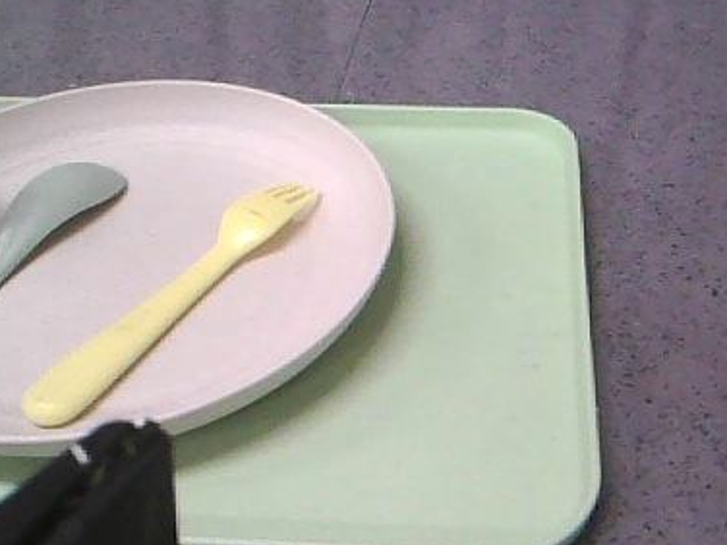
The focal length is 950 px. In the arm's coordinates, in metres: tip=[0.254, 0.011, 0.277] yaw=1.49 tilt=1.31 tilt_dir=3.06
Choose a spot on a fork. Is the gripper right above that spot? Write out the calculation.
Fork: pixel (82, 377)
Spot straight below the gripper: below the image
Gap right in the image ≈ -0.148 m
Gap up in the image ≈ 0.182 m
Image right, in the arm's axes = (cos(yaw), sin(yaw)) = (cos(1.49), sin(1.49)) = (0.081, 0.997)
Image up, in the arm's axes = (-sin(yaw), cos(yaw)) = (-0.997, 0.081)
Move = gap right * image right + gap up * image up = -0.148 * (0.081, 0.997) + 0.182 * (-0.997, 0.081) = (-0.193, -0.133) m
Target = tip + move = (0.254, 0.011) + (-0.193, -0.133) = (0.061, -0.122) m
Distance to move = sqrt((-0.193)^2 + (-0.133)^2) = 0.234 m
Lined up (within 0.02 m)? 0.234 >= 0.02, so no
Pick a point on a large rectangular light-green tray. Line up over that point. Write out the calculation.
Large rectangular light-green tray: pixel (436, 441)
Spot straight below the gripper: below the image
Gap right in the image ≈ -0.017 m
Gap up in the image ≈ 0.150 m
Image right, in the arm's axes = (cos(yaw), sin(yaw)) = (cos(1.49), sin(1.49)) = (0.081, 0.997)
Image up, in the arm's axes = (-sin(yaw), cos(yaw)) = (-0.997, 0.081)
Move = gap right * image right + gap up * image up = -0.017 * (0.081, 0.997) + 0.150 * (-0.997, 0.081) = (-0.151, -0.005) m
Target = tip + move = (0.254, 0.011) + (-0.151, -0.005) = (0.103, 0.006) m
Distance to move = sqrt((-0.151)^2 + (-0.005)^2) = 0.151 m
Already lined up (within 0.02 m)? 0.151 >= 0.02, so no
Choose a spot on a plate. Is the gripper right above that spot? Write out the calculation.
Plate: pixel (194, 145)
Spot straight below the gripper: below the image
Gap right in the image ≈ -0.136 m
Gap up in the image ≈ 0.328 m
Image right, in the arm's axes = (cos(yaw), sin(yaw)) = (cos(1.49), sin(1.49)) = (0.081, 0.997)
Image up, in the arm's axes = (-sin(yaw), cos(yaw)) = (-0.997, 0.081)
Move = gap right * image right + gap up * image up = -0.136 * (0.081, 0.997) + 0.328 * (-0.997, 0.081) = (-0.338, -0.109) m
Target = tip + move = (0.254, 0.011) + (-0.338, -0.109) = (-0.084, -0.098) m
Distance to move = sqrt((-0.338)^2 + (-0.109)^2) = 0.355 m
Lined up (within 0.02 m)? 0.355 >= 0.02, so no
